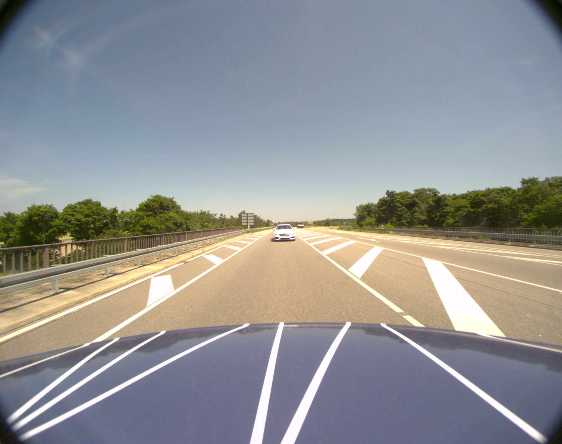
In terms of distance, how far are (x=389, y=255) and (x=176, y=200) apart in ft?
138

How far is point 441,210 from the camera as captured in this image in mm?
32124

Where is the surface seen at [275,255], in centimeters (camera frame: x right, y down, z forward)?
(-34, 162, 1015)

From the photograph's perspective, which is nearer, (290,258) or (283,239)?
(290,258)

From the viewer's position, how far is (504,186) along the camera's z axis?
142 ft

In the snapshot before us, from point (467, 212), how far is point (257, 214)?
59.7m

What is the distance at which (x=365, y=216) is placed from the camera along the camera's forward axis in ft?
182

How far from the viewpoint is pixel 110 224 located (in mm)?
37800

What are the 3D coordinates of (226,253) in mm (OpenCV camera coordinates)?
(-3272, 1699, 11602)

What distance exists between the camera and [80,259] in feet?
19.6

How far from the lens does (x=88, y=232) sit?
3573cm

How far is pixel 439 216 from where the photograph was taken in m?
29.9

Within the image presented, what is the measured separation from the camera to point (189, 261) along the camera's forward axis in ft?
30.6

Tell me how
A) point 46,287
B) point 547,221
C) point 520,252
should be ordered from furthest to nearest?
point 547,221, point 520,252, point 46,287

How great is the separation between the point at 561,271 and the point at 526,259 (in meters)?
2.49

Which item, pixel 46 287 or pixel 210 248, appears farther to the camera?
pixel 210 248

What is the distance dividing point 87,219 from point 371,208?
62767 millimetres

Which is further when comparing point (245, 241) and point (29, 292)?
point (245, 241)

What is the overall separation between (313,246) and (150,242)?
366 inches

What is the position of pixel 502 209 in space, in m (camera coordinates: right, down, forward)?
(42.39, -2.73, 37.99)

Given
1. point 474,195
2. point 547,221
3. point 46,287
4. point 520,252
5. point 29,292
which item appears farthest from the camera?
point 474,195

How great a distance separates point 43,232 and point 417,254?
54953 millimetres

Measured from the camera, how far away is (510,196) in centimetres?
3679
